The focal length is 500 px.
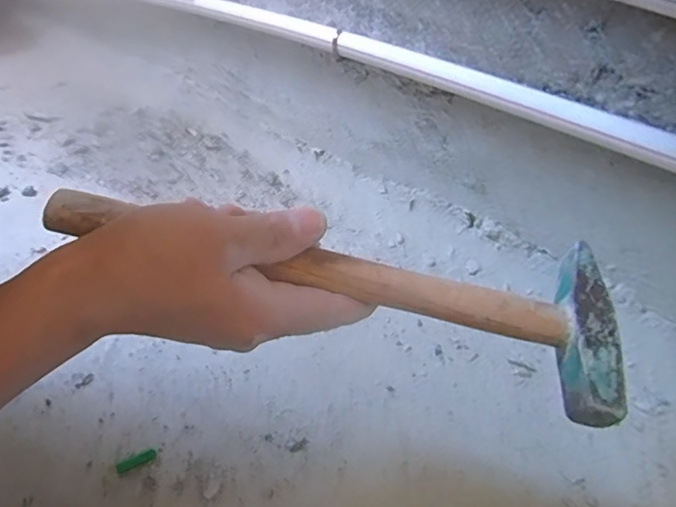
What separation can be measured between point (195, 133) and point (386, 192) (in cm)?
28.1

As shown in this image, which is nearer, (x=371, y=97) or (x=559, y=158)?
(x=559, y=158)

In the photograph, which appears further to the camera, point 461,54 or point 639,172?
point 461,54

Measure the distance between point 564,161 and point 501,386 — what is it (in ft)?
0.581

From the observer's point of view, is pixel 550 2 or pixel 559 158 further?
pixel 559 158

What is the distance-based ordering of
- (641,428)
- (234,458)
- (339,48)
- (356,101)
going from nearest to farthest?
1. (234,458)
2. (641,428)
3. (339,48)
4. (356,101)

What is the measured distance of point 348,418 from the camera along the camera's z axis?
37.4 cm

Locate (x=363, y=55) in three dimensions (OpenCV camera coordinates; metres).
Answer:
(0.021, -0.171, 0.440)

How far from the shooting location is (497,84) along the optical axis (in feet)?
1.259

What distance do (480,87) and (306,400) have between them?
0.270 m

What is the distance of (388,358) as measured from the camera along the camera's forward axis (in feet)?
1.365

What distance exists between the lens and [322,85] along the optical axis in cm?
51.9

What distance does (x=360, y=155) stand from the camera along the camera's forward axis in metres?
0.527

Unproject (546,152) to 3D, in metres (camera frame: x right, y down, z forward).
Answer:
(0.157, -0.076, 0.397)

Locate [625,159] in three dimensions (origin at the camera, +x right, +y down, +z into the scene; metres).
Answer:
(0.194, -0.064, 0.360)

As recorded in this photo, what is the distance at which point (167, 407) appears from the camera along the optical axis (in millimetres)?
367

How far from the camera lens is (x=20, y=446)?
1.094 ft

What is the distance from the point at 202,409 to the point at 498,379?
230mm

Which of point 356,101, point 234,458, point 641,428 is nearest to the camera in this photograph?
point 234,458

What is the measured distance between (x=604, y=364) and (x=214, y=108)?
0.541m

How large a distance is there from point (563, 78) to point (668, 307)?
185 mm

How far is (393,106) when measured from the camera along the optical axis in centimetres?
47.1

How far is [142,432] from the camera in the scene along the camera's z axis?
0.350 metres
